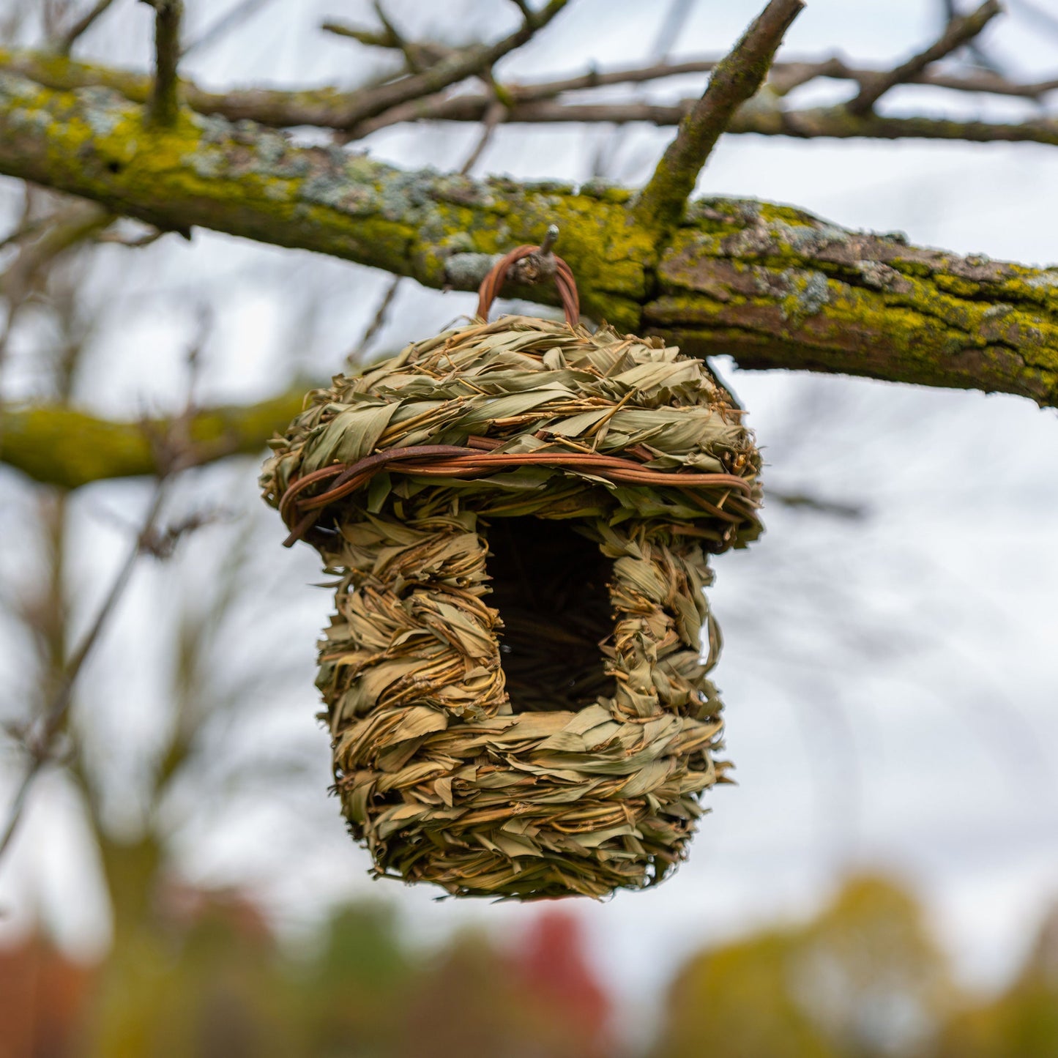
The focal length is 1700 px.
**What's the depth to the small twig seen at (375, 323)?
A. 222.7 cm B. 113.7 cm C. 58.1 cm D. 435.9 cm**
C.

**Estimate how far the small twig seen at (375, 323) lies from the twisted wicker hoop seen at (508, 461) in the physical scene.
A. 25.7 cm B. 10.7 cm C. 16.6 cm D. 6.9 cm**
C.

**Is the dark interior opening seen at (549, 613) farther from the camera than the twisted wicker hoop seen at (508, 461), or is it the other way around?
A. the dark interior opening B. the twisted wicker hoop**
A.

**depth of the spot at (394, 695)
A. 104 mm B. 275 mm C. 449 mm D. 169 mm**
C.

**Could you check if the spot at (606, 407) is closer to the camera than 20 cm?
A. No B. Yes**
A.

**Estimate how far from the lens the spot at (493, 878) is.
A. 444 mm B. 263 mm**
A.

